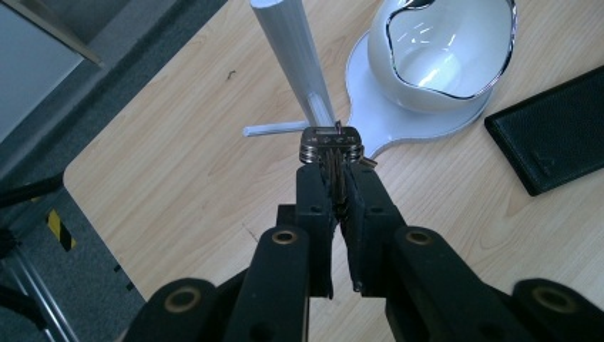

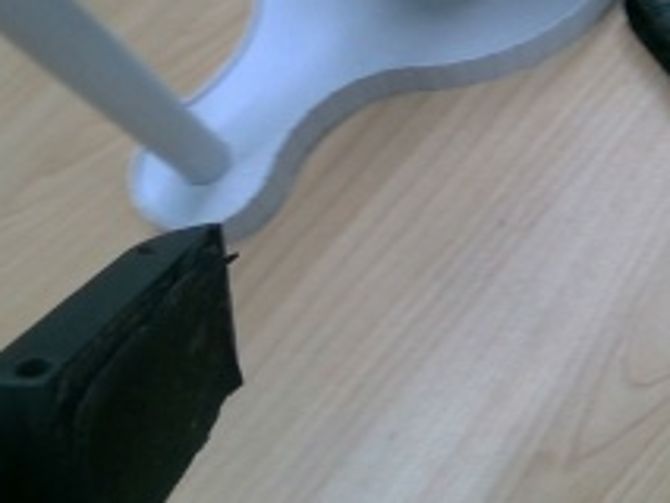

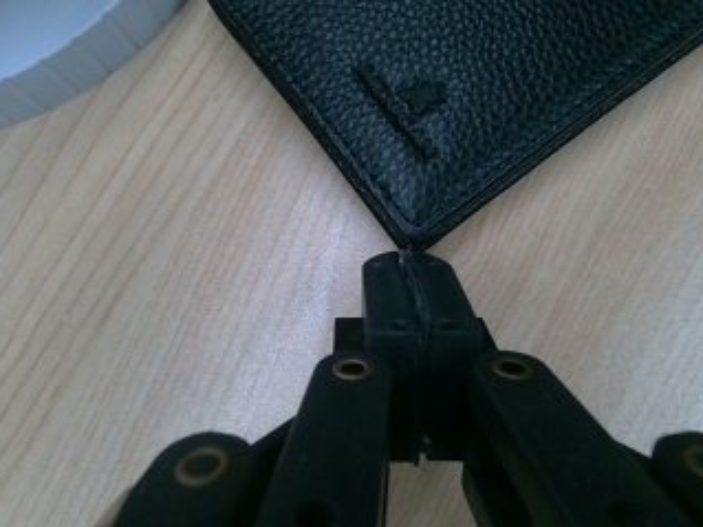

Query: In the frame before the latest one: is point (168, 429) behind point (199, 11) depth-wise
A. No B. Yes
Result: A. No
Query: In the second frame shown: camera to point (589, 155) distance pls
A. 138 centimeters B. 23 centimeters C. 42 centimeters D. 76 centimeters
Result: B. 23 centimeters
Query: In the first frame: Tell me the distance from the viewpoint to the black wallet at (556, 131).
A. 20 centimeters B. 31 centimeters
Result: B. 31 centimeters
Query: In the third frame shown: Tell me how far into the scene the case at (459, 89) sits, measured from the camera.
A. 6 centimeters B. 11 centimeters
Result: B. 11 centimeters
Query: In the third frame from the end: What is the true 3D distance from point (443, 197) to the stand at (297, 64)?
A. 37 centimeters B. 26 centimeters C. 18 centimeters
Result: B. 26 centimeters
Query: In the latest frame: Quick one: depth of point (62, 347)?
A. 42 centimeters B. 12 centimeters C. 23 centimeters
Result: B. 12 centimeters
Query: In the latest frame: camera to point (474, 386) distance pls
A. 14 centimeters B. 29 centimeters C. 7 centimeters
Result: C. 7 centimeters
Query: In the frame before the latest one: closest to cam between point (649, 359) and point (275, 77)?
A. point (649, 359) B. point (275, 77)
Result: A. point (649, 359)
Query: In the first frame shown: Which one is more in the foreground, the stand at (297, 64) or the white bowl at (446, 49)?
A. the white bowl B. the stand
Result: B. the stand
